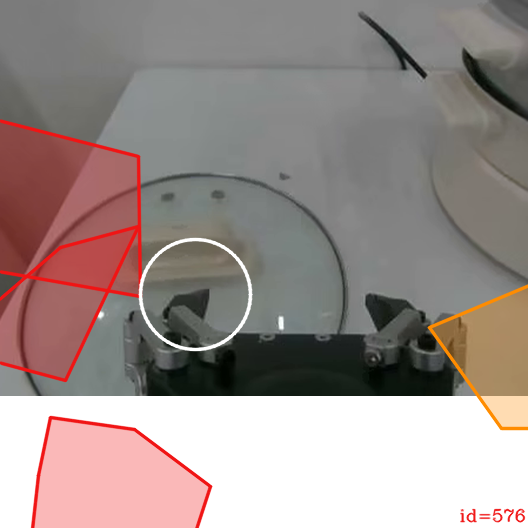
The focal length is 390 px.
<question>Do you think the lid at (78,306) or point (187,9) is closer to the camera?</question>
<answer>That would be the lid at (78,306).</answer>
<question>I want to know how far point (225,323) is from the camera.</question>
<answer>Looks like 0.323 m.</answer>
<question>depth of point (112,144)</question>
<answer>The camera is 0.500 m from point (112,144).</answer>
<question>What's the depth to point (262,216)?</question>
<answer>It's about 0.408 m away.</answer>
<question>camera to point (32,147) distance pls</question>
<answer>Approximately 0.747 m.</answer>
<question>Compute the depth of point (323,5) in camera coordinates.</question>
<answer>It's 0.585 m away.</answer>
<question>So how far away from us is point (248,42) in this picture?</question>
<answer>Maybe 0.623 m.</answer>
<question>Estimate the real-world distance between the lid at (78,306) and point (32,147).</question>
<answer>The distance is about 0.539 m.</answer>
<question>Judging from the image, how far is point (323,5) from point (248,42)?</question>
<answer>approx 0.126 m</answer>
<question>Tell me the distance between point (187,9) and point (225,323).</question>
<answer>About 0.479 m, straight-line.</answer>
